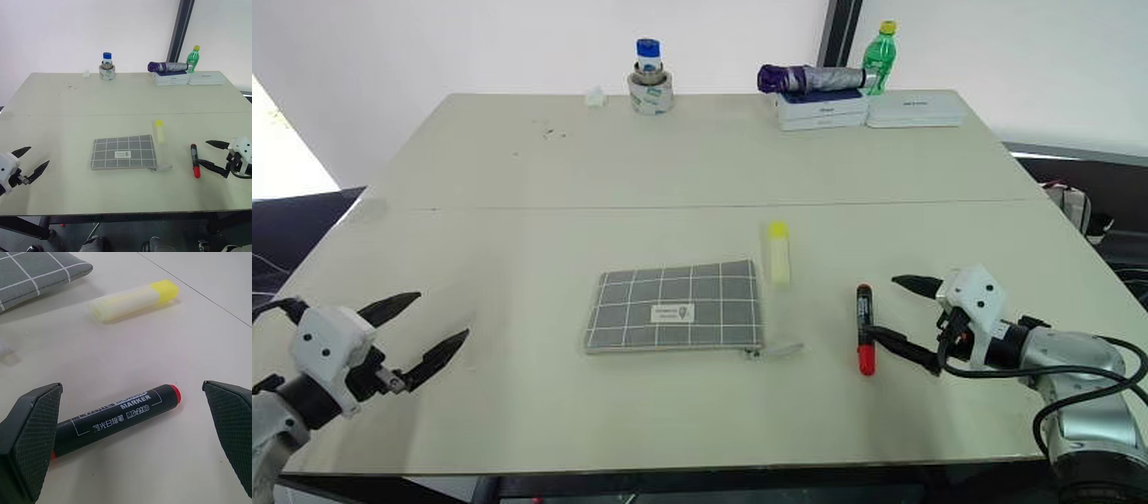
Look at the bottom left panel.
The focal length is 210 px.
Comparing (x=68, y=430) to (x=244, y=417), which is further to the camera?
(x=68, y=430)

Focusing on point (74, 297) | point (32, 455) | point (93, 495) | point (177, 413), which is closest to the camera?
point (32, 455)

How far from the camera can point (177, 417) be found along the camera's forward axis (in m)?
0.155

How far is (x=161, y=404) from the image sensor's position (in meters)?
0.144

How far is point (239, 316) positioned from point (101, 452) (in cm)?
23.8

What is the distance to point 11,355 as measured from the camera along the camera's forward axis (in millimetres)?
158

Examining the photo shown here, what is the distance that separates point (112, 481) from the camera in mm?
121

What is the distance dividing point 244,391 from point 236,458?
0.025 m

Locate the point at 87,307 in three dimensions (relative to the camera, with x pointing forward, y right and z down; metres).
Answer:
(0.211, -0.039, -0.072)

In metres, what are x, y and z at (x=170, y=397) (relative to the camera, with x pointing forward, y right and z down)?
(0.148, 0.031, 0.013)

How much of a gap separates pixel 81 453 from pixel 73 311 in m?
0.138

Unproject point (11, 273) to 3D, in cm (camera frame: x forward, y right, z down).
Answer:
(19.4, -11.1, -10.1)

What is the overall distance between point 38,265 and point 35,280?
0.029 meters

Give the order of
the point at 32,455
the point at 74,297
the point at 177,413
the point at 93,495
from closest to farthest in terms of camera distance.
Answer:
the point at 32,455
the point at 93,495
the point at 177,413
the point at 74,297

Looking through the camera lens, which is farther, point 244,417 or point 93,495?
point 93,495

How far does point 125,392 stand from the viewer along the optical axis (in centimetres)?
15.8

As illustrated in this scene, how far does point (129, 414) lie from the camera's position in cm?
13.5

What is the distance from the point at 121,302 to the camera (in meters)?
0.208

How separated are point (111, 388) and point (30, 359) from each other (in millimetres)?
68

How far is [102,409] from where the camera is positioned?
0.133m

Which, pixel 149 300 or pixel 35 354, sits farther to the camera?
pixel 149 300

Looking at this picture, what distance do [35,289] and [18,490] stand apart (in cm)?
18.3

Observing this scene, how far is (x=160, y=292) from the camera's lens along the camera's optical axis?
0.749 ft
